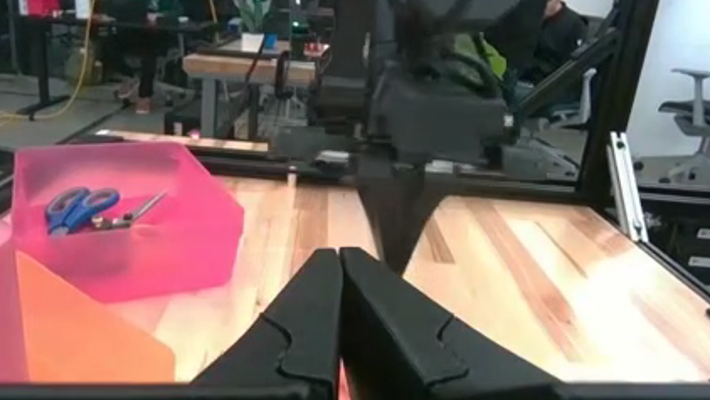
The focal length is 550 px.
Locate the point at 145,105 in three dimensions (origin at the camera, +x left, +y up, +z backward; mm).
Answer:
(1515, 687, -3776)

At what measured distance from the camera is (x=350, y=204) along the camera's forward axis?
0.698 m

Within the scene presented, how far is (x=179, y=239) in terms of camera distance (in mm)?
435

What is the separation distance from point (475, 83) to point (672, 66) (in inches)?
147.62

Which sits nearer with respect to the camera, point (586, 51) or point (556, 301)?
point (556, 301)

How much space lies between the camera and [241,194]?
2.287ft

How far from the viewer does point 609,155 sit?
2.451 feet

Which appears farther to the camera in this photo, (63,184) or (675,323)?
(63,184)

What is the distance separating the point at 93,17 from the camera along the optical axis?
3410 millimetres

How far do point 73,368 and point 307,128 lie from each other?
0.680 ft

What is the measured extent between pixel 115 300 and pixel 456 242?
0.369 metres

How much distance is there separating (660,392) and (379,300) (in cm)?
4.6

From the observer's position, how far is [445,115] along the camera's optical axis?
30.8 centimetres

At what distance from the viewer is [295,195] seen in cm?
71.0

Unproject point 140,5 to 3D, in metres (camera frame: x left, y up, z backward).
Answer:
(1.438, 1.303, -3.466)

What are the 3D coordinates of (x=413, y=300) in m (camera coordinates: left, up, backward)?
(-0.008, -0.014, -0.081)

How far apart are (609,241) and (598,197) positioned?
0.367ft

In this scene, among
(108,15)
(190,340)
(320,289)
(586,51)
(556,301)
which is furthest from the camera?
(108,15)

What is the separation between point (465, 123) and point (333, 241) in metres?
0.312

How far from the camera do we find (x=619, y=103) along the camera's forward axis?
2.427 feet

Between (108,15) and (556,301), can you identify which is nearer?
(556,301)

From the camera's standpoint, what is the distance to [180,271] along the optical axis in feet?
1.470

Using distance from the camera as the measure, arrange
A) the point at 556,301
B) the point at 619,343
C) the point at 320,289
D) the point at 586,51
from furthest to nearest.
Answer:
the point at 586,51, the point at 556,301, the point at 619,343, the point at 320,289
